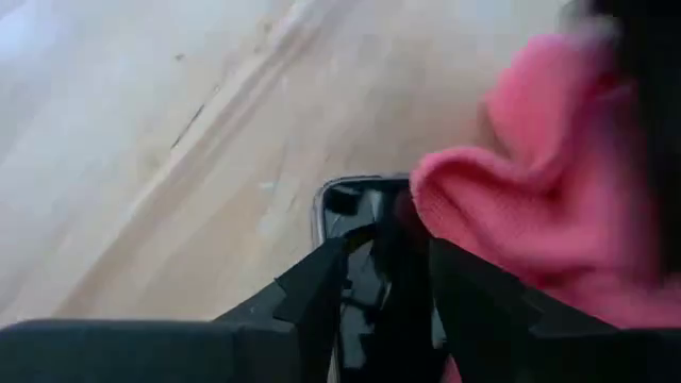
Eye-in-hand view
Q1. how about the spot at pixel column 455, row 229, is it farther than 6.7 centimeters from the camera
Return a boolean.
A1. True

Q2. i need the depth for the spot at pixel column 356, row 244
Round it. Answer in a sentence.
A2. The range from the camera to the spot at pixel column 356, row 244 is 12 centimeters.

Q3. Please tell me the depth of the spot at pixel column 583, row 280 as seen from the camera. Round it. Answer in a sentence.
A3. The distance from the camera to the spot at pixel column 583, row 280 is 11 centimeters.

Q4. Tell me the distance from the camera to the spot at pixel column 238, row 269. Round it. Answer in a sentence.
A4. The distance between the lens and the spot at pixel column 238, row 269 is 12 centimeters.

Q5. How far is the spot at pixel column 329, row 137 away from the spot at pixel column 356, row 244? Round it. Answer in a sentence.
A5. A straight line from the spot at pixel column 329, row 137 to the spot at pixel column 356, row 244 would be 4 centimeters long.

